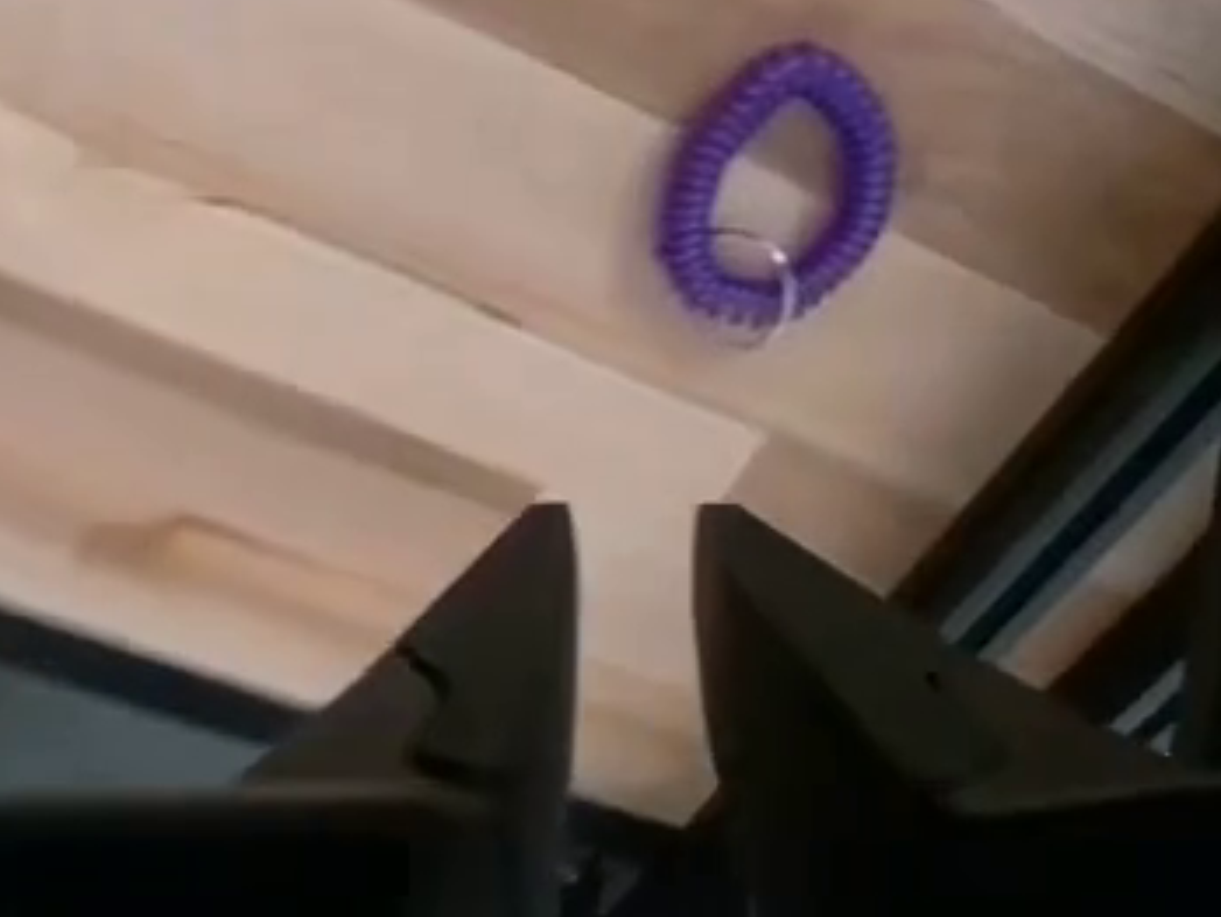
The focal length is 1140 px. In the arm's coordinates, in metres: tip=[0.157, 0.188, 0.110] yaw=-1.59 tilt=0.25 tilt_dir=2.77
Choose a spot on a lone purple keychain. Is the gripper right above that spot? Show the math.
Lone purple keychain: pixel (778, 183)
Spot straight below the gripper: (659, 78)
Offset right in the image ≈ 0.025 m
Offset up in the image ≈ -0.022 m
Image right, in the arm's axes = (cos(yaw), sin(yaw)) = (cos(-1.59), sin(-1.59)) = (-0.019, -1.000)
Image up, in the arm's axes = (-sin(yaw), cos(yaw)) = (1.000, -0.019)
Move = offset right × image right + offset up × image up = 0.025 × (-0.019, -1.000) + (-0.022) × (1.000, -0.019) = (-0.022, -0.025) m
Goal = tip + move = (0.157, 0.188) + (-0.022, -0.025) = (0.135, 0.163) m
Distance to move = √((-0.022)² + (-0.025)²) = 0.033 m
Lined up (within 0.02 m)? 0.033 ≥ 0.02, so no
